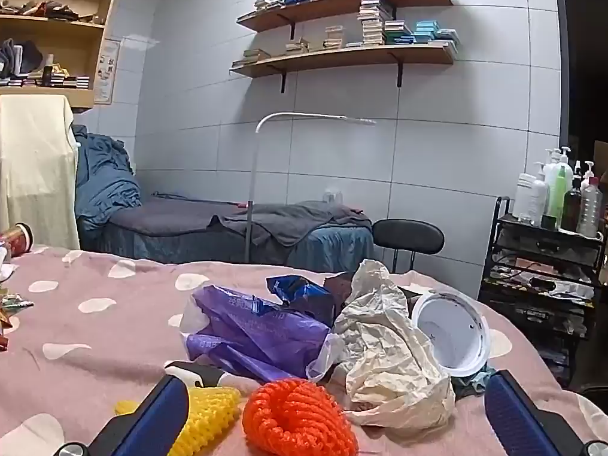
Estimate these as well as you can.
If the white cup and the blue wrapper swapped places, which one would move leftward in the picture, the blue wrapper or the white cup? Answer: the white cup
Which side edge of the frame is the white cup closest to: right or left? Answer: right
